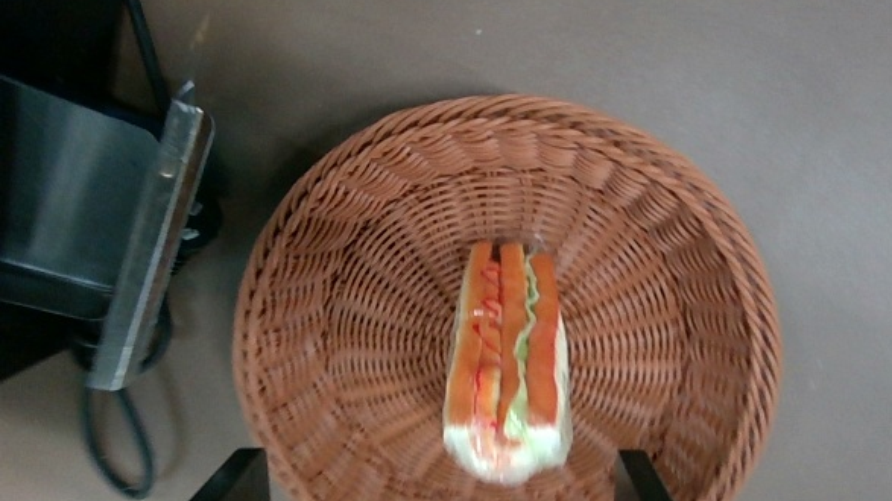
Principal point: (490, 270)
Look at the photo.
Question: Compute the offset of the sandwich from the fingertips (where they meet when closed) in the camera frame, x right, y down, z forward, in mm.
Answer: (21, -14, 98)

